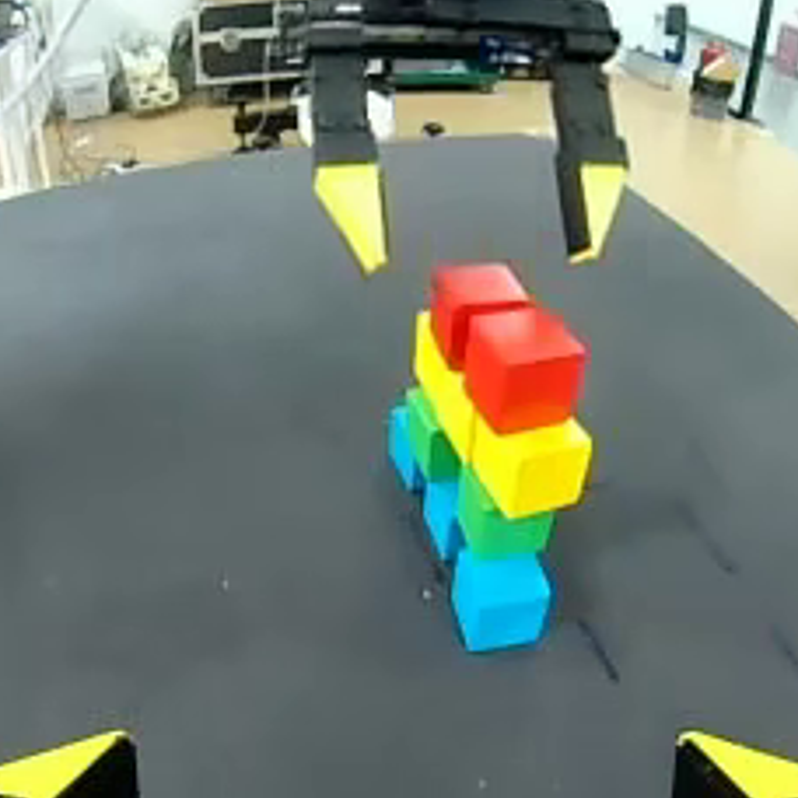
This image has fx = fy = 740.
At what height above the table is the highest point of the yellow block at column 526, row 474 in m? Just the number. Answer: 0.089
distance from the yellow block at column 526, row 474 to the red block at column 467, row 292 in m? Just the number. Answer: 0.071
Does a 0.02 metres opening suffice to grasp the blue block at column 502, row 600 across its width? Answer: no
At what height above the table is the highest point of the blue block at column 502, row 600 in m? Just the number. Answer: 0.031
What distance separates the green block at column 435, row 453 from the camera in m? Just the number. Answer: 0.306
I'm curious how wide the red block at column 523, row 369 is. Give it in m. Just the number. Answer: 0.040
